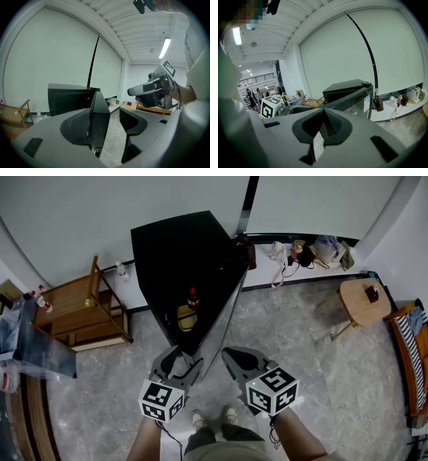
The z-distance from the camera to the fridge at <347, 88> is 35.6 centimeters.
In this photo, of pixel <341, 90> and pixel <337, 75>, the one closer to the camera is pixel <341, 90>.
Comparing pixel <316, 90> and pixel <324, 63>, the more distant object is pixel <316, 90>.
